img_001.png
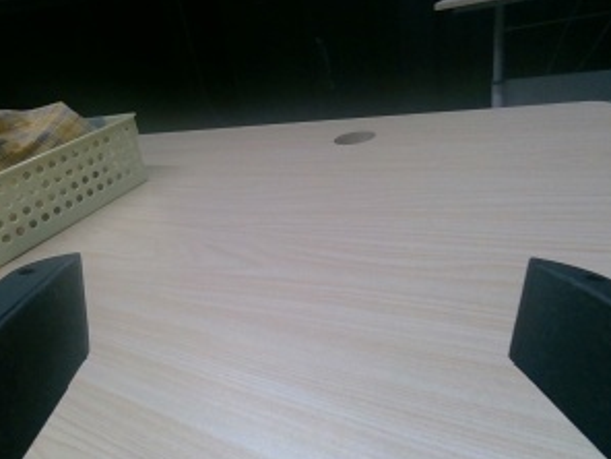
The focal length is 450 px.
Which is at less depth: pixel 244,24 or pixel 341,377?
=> Pixel 341,377.
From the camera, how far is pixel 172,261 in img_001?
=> 35.8cm.
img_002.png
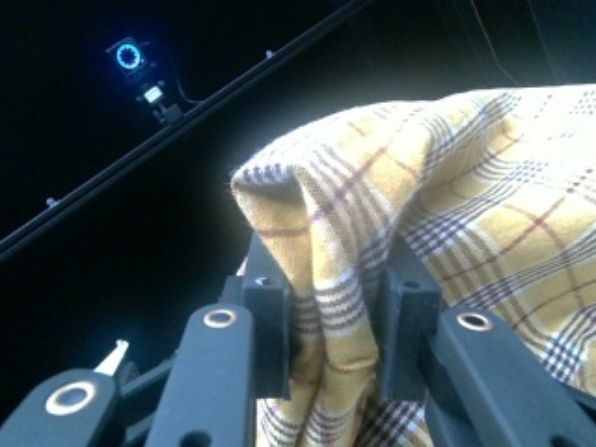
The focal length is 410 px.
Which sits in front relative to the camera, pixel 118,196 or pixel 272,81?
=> Pixel 118,196.
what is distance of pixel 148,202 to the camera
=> 102.5cm.
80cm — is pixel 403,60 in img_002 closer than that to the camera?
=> No.
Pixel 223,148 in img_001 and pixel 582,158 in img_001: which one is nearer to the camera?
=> Pixel 582,158 in img_001.
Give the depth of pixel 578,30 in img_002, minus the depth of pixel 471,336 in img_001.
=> 111.7cm.
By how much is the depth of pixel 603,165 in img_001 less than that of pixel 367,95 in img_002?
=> 98.3cm.
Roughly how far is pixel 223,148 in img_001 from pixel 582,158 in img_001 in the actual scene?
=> 42.5cm.
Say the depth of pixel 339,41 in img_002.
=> 124.5cm.
